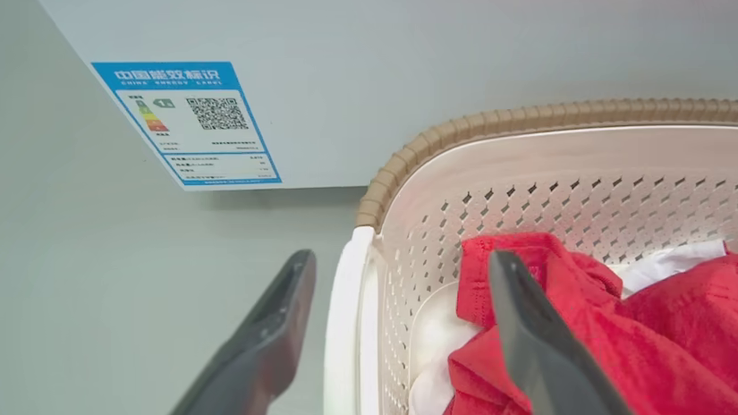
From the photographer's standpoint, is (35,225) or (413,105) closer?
(413,105)

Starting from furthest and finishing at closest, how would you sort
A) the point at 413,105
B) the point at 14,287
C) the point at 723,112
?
the point at 14,287 > the point at 413,105 > the point at 723,112

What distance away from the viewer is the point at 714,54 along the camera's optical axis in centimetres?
20.3

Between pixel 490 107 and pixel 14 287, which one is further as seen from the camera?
pixel 14 287

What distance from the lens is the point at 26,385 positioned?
29.6cm

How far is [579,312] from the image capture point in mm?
202

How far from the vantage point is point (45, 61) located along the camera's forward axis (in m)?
0.459

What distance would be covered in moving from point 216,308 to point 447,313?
17.0 centimetres

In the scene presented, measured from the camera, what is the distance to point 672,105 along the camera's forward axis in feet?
0.624

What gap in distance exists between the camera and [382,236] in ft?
0.598

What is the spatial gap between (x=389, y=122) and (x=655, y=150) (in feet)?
0.453

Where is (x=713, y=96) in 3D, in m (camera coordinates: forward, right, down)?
(0.224, 0.186, -0.061)

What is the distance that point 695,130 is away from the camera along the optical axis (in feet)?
0.620

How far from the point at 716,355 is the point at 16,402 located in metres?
0.418

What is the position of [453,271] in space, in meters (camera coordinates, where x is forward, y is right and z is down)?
(0.263, 0.052, 0.040)

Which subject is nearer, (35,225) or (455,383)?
(455,383)

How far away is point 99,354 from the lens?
0.306 m

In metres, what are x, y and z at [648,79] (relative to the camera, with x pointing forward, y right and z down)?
(0.217, 0.144, -0.066)

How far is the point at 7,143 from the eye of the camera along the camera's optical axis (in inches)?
16.03

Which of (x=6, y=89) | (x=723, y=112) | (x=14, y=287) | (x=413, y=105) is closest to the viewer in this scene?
(x=723, y=112)

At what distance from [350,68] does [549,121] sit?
99 mm

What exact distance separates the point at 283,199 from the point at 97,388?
0.190 m

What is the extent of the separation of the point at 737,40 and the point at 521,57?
4.00 inches
